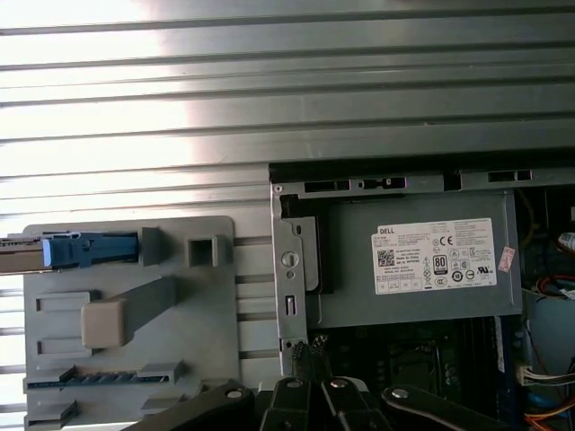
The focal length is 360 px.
<question>Give me the range from the camera to the point at (54, 57). (Unit: cm) Digits only.</question>
<answer>37.8</answer>
<question>Distance of the point at (446, 189) from the lens in cm? Digits only.</question>
<answer>21.4</answer>
<question>Which is at a greater distance from the camera, the point at (288, 92) or the point at (443, 205)?</question>
<answer>point at (288, 92)</answer>
<question>What is the distance between the camera and the point at (533, 364) in cm? Digits only.</question>
<answer>35.6</answer>
<question>distance the point at (288, 92) and the point at (446, 189)
(Unit: cm) Digits only.</question>
<answer>22.7</answer>
